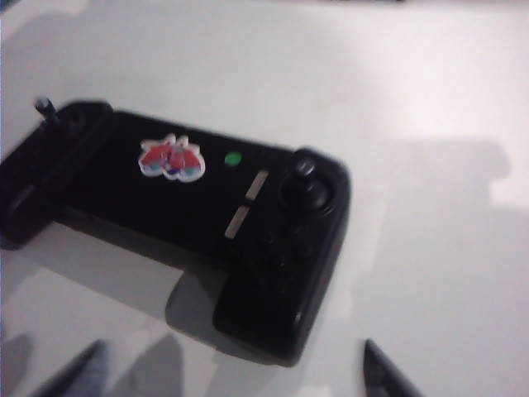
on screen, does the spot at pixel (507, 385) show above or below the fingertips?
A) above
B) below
B
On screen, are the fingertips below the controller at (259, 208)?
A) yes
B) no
A
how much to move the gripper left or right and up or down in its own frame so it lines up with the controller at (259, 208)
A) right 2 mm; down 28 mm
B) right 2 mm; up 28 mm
A
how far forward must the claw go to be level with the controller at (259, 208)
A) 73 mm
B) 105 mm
B
